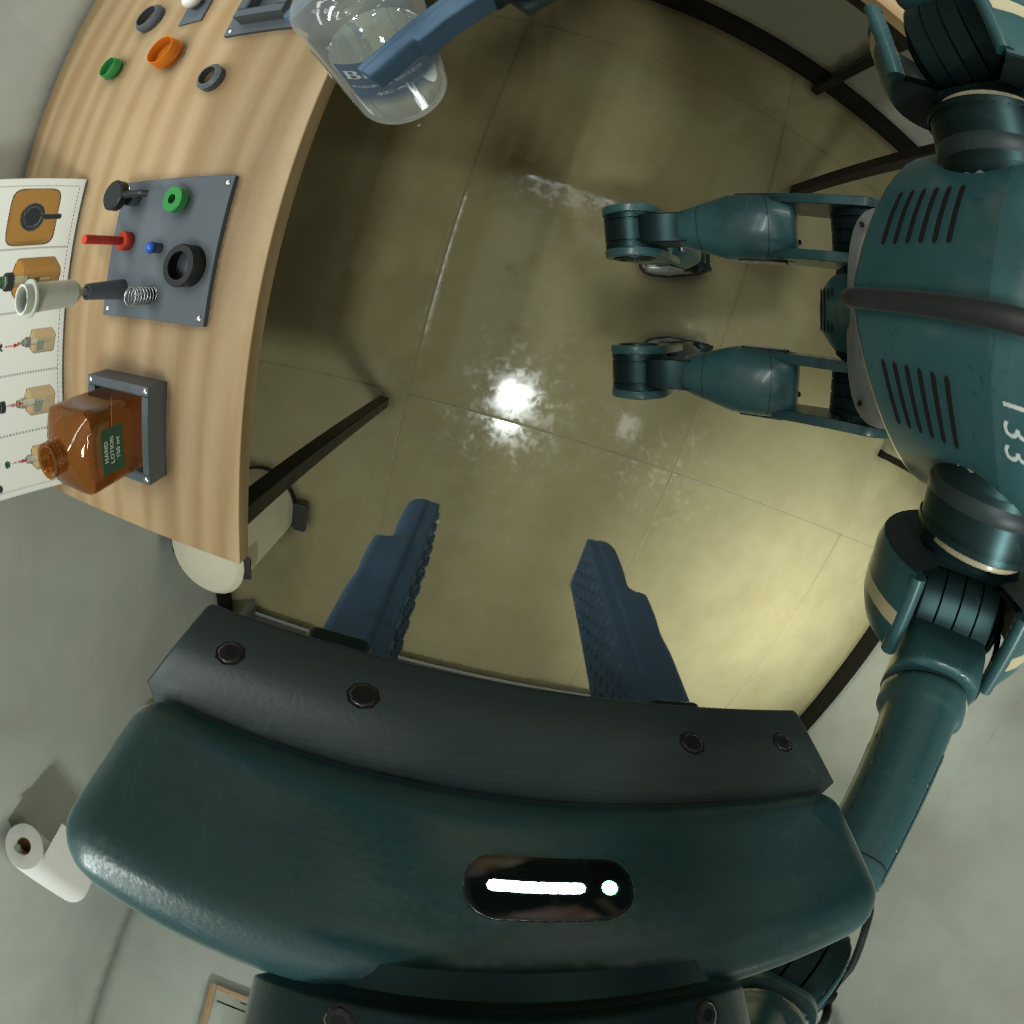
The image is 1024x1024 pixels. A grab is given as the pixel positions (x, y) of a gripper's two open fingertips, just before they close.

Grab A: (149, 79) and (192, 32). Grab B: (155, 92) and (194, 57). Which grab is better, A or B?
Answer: A

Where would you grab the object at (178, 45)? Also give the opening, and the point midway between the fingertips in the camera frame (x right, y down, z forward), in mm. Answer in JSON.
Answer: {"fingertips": [[151, 76], [190, 44]], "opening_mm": 61, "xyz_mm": [-390, -516, 194]}

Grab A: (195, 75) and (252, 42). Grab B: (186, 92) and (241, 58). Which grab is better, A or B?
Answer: B

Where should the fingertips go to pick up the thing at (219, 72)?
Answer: [[196, 97], [229, 60]]

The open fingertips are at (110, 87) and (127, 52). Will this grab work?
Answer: Yes

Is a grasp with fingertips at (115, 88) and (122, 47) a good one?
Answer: Yes

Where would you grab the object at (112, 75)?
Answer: [[104, 86], [126, 53]]

